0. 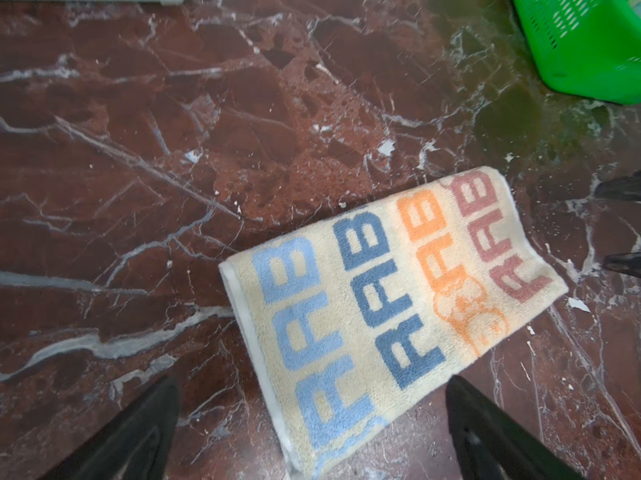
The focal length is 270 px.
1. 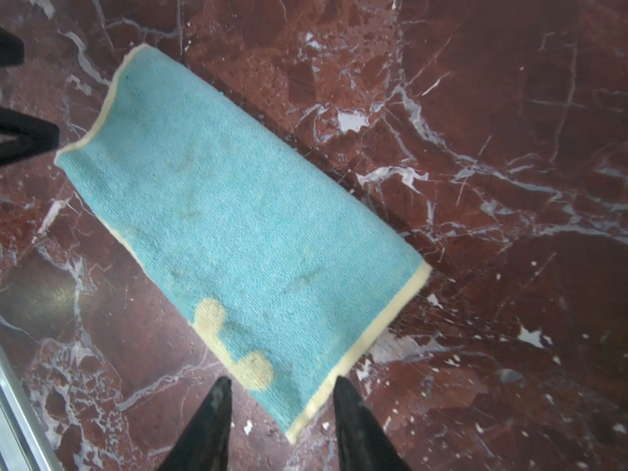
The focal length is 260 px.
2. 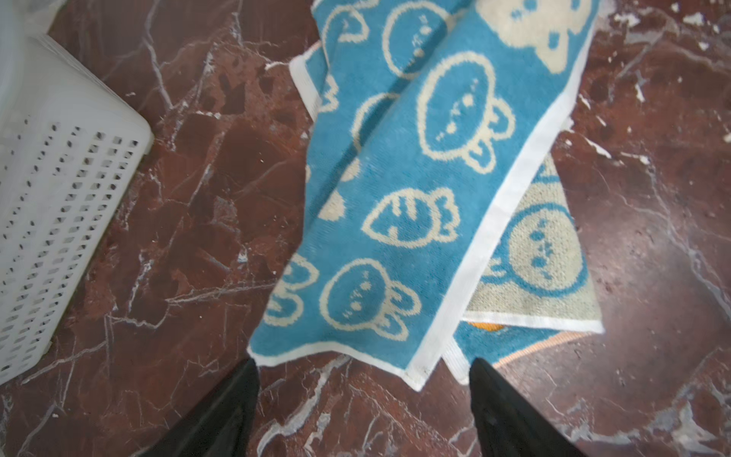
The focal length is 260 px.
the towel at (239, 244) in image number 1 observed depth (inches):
7
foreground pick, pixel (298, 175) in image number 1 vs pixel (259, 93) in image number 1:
pixel (298, 175) in image number 1
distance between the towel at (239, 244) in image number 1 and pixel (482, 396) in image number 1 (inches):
6
